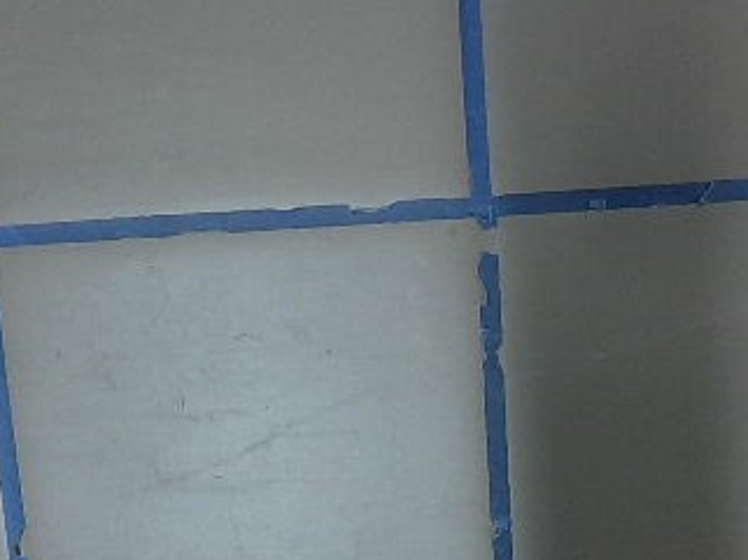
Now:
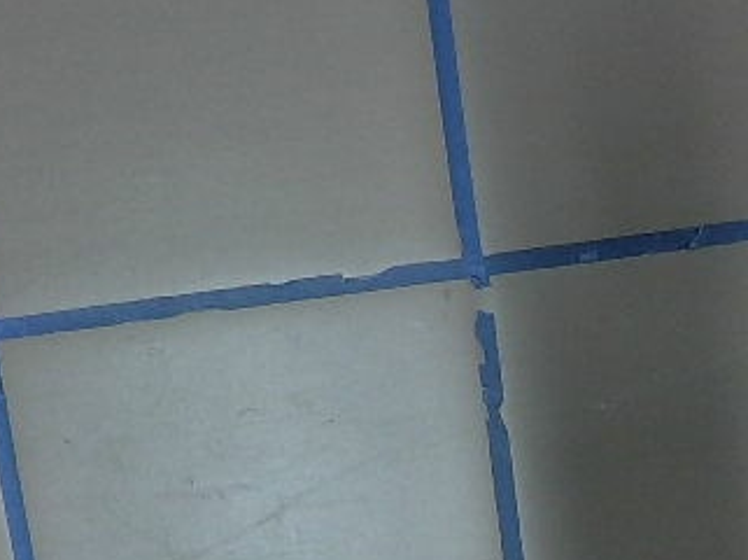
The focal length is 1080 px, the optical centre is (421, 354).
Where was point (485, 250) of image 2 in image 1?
[495, 191]
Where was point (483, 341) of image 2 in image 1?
[486, 282]
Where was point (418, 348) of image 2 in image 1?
[420, 285]
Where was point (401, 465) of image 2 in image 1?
[395, 401]
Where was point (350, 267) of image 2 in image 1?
[358, 198]
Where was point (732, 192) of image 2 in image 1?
[746, 149]
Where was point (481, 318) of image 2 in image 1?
[485, 259]
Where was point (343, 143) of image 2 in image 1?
[359, 71]
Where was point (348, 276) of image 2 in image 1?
[355, 207]
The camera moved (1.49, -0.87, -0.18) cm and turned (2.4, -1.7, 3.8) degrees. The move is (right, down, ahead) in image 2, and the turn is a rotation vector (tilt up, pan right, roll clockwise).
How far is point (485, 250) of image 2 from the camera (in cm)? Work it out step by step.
Same point in image 1: (495, 191)
Lens distortion: small
With the camera's turn undone = (495, 191) rotated by (-2.4, 1.7, -3.8) degrees = (517, 231)
Parallax in x = 517 - 485 = 32 px
Pixels from centre = 517 - 421 = 96 px
Depth = (focal length * move right - pixels from centre * move ahead) / parallax = (1080 * 1.49 - 96 * (-0.18)) / 32 = (1609.2 - (-17.28)) / 32 = 1626.48 / 32 = 50.8 cm
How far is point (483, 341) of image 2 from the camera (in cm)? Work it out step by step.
Same point in image 1: (486, 282)
Lens distortion: small
With the camera's turn undone = (486, 282) rotated by (-2.4, 1.7, -3.8) degrees = (515, 322)
Parallax in x = 515 - 483 = 32 px
Pixels from centre = 515 - 421 = 94 px
Depth = (focal length * move right - pixels from centre * move ahead) / parallax = (1080 * 1.49 - 94 * (-0.18)) / 32 = (1609.2 - (-16.92)) / 32 = 1626.12 / 32 = 50.8 cm
